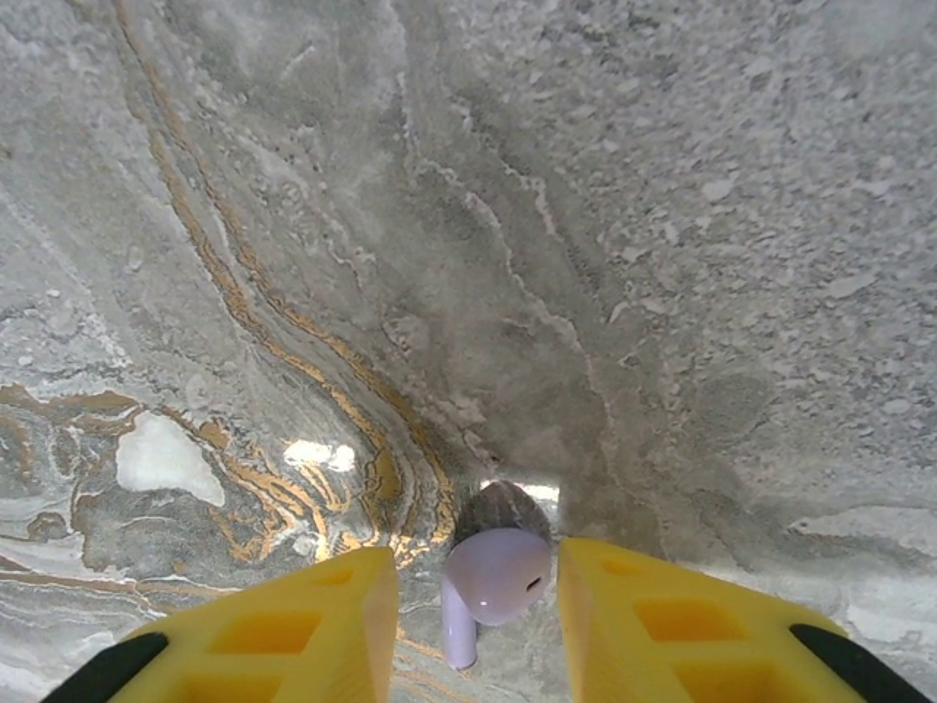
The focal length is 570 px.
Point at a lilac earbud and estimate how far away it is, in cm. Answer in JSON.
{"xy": [495, 571], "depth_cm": 9.3}
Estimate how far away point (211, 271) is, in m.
0.090
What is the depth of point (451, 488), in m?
0.098
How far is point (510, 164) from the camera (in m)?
0.079
